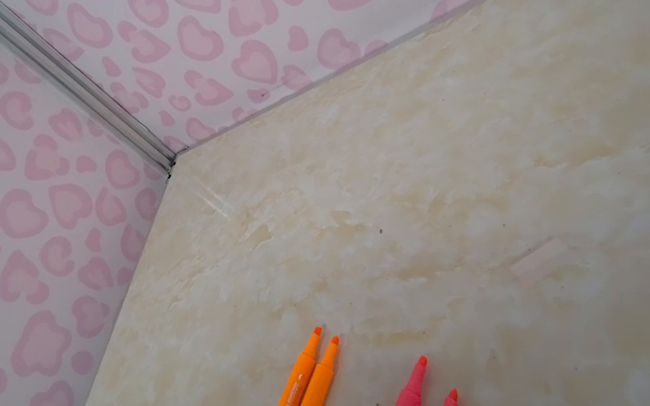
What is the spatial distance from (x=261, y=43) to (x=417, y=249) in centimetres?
38.4

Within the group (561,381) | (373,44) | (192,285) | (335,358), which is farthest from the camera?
(373,44)

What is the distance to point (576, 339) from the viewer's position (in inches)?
11.49

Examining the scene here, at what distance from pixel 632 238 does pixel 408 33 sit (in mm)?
345

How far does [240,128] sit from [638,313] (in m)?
0.54

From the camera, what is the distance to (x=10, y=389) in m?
0.54

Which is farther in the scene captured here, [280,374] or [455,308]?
[280,374]

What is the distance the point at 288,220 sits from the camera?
0.50 metres

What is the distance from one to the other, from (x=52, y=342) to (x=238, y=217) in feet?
1.14

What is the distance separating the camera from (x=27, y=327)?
57.1 centimetres

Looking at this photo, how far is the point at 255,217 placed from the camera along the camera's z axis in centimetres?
54.0

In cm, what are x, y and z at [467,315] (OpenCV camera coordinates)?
(9.9, 7.6, 33.4)

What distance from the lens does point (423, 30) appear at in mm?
547

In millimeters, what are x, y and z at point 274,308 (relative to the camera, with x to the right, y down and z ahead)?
(-54, 101, 439)

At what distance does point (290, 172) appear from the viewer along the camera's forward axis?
0.55 metres

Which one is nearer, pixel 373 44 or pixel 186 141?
pixel 373 44

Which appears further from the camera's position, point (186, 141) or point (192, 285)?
point (186, 141)

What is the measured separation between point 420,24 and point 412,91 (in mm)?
103

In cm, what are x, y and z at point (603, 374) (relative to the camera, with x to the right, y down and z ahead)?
(15.5, 9.1, 27.6)

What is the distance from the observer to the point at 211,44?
630 millimetres

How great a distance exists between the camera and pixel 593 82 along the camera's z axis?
0.38m

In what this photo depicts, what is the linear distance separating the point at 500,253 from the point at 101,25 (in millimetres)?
617

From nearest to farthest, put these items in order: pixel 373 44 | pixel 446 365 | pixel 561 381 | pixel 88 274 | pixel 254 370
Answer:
pixel 561 381
pixel 446 365
pixel 254 370
pixel 373 44
pixel 88 274
